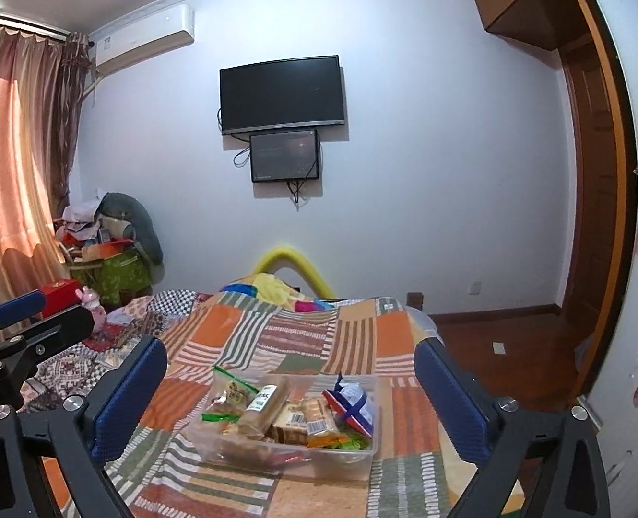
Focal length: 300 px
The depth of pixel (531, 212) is 162 centimeters.
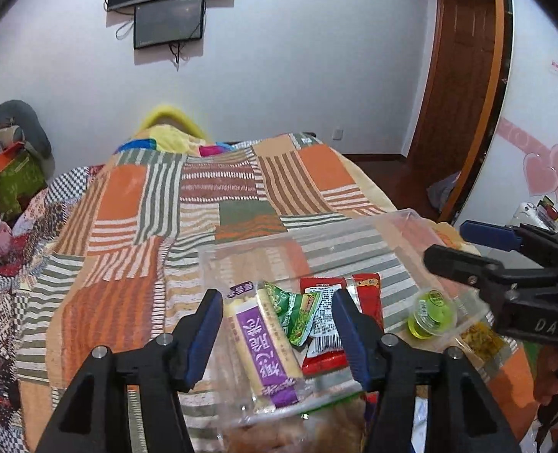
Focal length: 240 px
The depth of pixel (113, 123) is 107 centimeters.
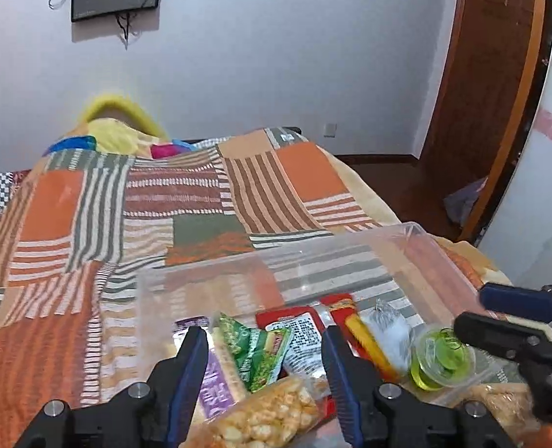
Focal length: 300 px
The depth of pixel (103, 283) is 31 centimeters.
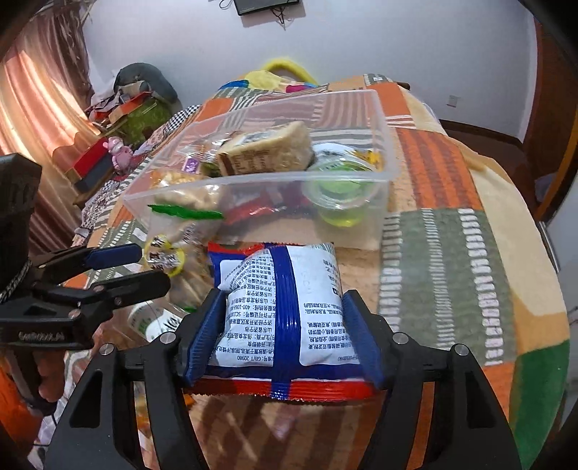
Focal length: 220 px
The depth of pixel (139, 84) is 111 centimeters.
